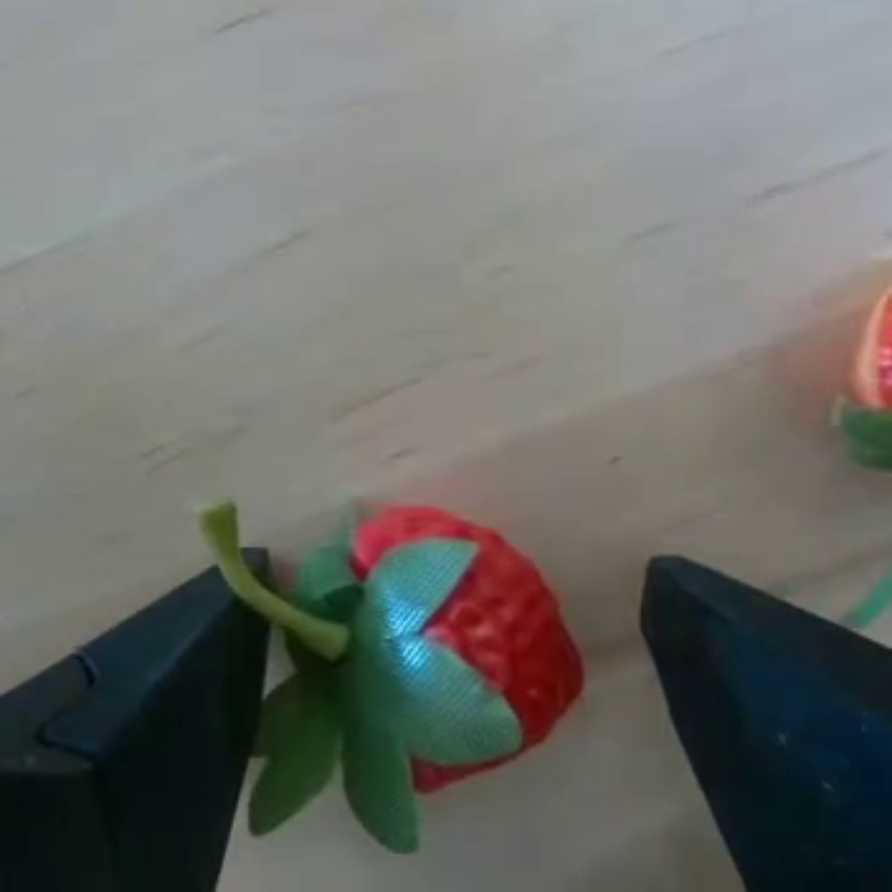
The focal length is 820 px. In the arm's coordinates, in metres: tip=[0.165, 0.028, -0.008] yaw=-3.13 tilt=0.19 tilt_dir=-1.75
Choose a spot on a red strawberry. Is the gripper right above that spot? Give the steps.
Red strawberry: pixel (444, 662)
Going straight down, the gripper lands at: (463, 586)
Error right in the image ≈ -0.005 m
Error up in the image ≈ 0.001 m
Image right, in the arm's axes = (cos(yaw), sin(yaw)) = (cos(-3.13), sin(-3.13)) = (-1.000, -0.012)
Image up, in the arm's axes = (-sin(yaw), cos(yaw)) = (0.012, -1.000)
Move = error right × image right + error up × image up = -0.005 × (-1.000, -0.012) + 0.001 × (0.012, -1.000) = (0.005, -0.001) m
New position = tip + move = (0.165, 0.028) + (0.005, -0.001) = (0.170, 0.027) m
Distance to move = √(0.005² + (-0.001)²) = 0.005 m
Lined up (within 0.02 m)? 0.005 < 0.02, so yes
